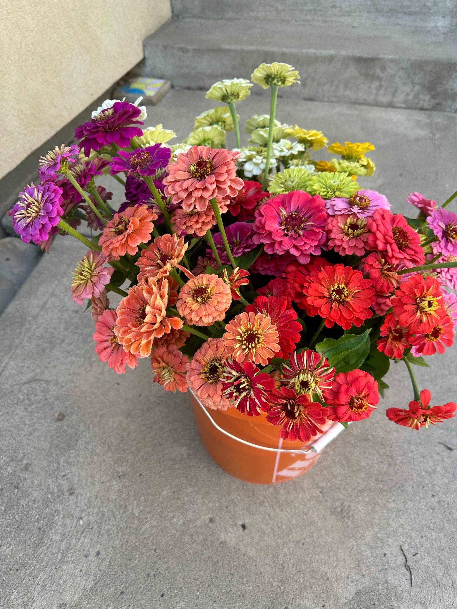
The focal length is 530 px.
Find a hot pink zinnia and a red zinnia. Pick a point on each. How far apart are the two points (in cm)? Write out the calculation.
Hot pink zinnia: pixel (292, 225), depth ≈ 82.8 cm
Red zinnia: pixel (339, 296), depth ≈ 78.7 cm
Gap across the image ≈ 13.0 cm
Depth gap = 82.8 - 78.7 = 4.1 cm
Total distance = √(gap across the image² + depth gap²) = √(13.0² + 4.1²) = 13.6 cm
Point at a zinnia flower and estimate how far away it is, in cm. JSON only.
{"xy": [202, 177], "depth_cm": 71.9}
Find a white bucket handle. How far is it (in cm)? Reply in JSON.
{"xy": [299, 451], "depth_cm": 105.9}
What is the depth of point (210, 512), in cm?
128.7
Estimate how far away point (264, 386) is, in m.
0.723
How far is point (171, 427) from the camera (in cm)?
145.5
